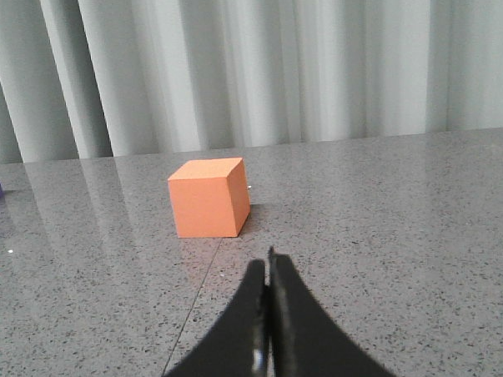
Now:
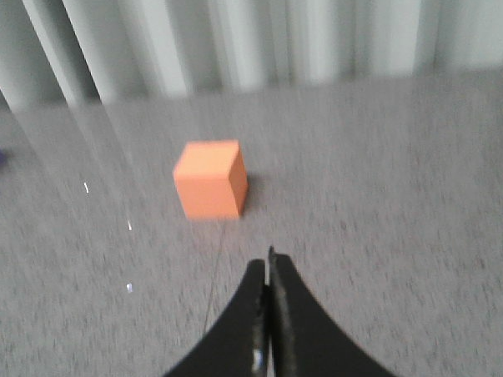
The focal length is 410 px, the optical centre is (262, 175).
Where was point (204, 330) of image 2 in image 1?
[178, 339]
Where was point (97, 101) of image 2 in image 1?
[108, 159]
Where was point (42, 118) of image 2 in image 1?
[49, 168]
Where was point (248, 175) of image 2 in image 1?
[252, 204]
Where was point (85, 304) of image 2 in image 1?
[43, 312]
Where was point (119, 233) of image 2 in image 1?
[100, 251]
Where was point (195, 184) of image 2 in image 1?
[190, 192]
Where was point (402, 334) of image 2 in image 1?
[434, 344]
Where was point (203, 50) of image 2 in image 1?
[217, 109]
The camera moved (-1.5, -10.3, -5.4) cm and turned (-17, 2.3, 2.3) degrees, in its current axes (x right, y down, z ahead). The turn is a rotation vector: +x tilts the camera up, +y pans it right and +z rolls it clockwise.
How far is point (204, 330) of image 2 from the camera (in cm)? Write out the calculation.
Same point in image 1: (178, 339)
Lens distortion: small
Without the rotation = (178, 339) rotated by (17, -2.3, -2.3) degrees = (171, 214)
Shift in y = 214 - 330 = -116 px
Pixels from centre = 214 - 175 = 39 px
Depth = (focal length * move down - pixels from centre * move ahead) / shift = (410 * (-10.3) - 39 * (-5.4)) / (-116) = (-4223 - (-210.6)) / (-116) = -4012.4 / (-116) = 34.6 cm
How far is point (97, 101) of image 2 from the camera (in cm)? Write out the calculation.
Same point in image 1: (108, 159)
Lens distortion: small
Without the rotation = (108, 159) rotated by (17, -2.3, -2.3) degrees = (76, 38)
Shift in y = 38 - 101 = -63 px
Pixels from centre = 38 - 175 = -137 px
Depth = (focal length * move down - pixels from centre * move ahead) / shift = (410 * (-10.3) - (-137) * (-5.4)) / (-63) = (-4223 - 739.8) / (-63) = -4962.8 / (-63) = 78.8 cm
